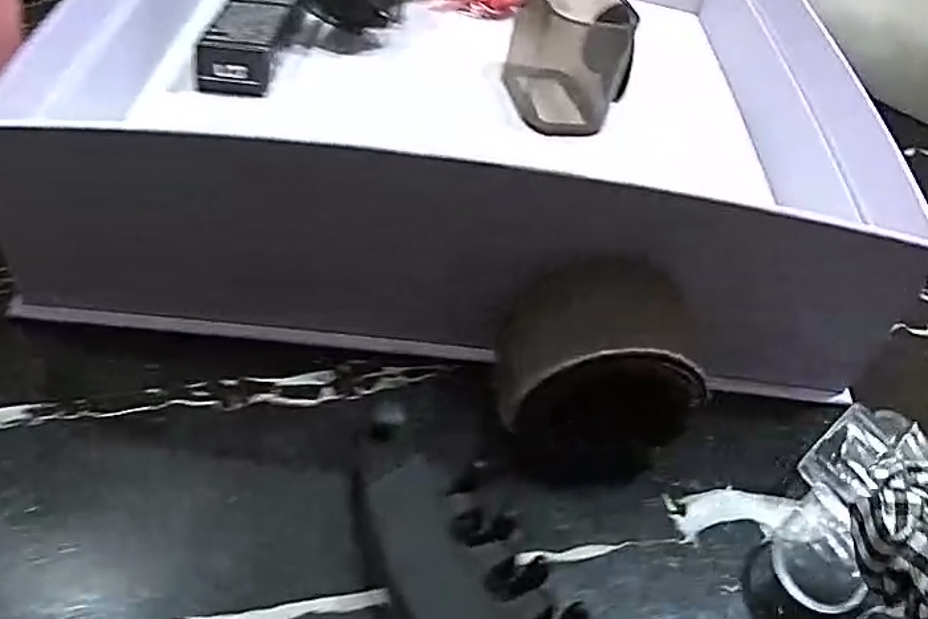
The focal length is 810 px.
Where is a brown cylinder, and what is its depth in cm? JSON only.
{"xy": [595, 363], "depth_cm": 15.7}
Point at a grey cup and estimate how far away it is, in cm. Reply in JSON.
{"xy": [569, 51], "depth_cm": 23.0}
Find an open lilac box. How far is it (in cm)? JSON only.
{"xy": [456, 255], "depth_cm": 17.0}
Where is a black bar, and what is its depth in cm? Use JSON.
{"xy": [265, 3], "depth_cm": 24.4}
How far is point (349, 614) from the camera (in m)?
0.154
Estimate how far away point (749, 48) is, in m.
0.282
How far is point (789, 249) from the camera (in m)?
0.168
